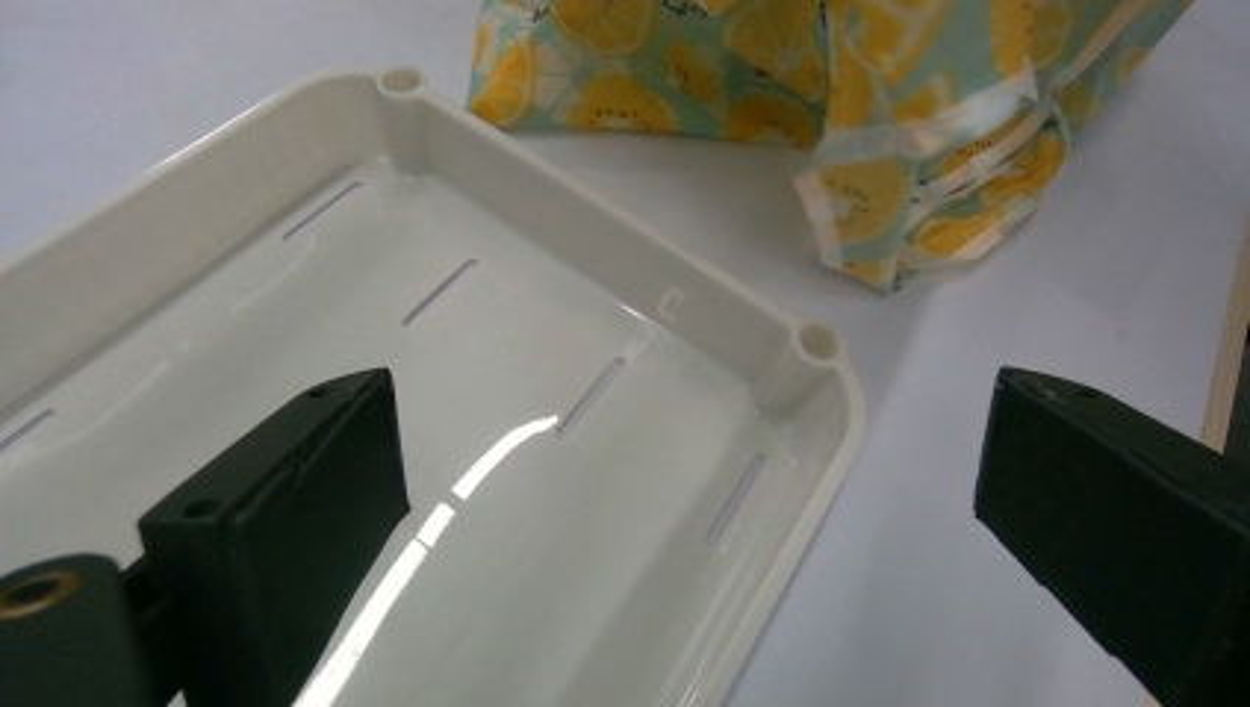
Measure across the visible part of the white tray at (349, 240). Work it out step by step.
True span ≈ 21.1 cm
Edge pixels: (36, 250), (792, 567)
Span in pixels = √((792 − 36)² + (567 − 250)²) = 820 px
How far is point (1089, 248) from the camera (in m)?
0.275
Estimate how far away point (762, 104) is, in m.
0.254
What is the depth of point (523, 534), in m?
0.182
